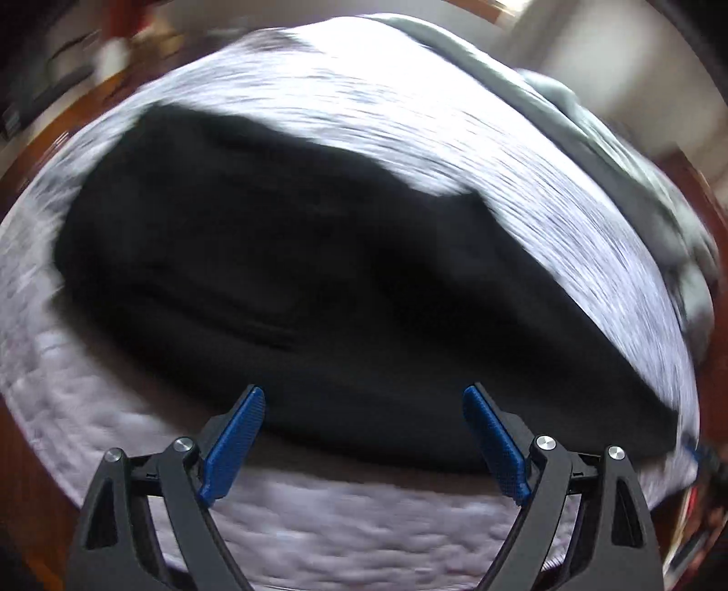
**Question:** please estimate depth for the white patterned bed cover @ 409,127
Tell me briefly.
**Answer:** About 12.4 in from the camera.

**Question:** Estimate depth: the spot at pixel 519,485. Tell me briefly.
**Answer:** 2.1 in, roughly.

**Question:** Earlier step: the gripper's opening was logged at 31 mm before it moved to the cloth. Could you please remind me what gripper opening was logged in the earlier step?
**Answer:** 31 mm

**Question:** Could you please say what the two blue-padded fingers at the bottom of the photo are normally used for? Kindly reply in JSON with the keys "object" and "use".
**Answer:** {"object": "gripper fingers", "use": "grasping and holding things"}

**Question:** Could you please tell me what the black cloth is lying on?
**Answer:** The black cloth is lying on a pale, textured cover.

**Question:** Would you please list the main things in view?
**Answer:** Black cloth, pale textured cover, grey-green fabric, gripper fingers

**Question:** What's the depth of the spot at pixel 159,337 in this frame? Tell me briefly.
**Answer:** 4.7 in, roughly.

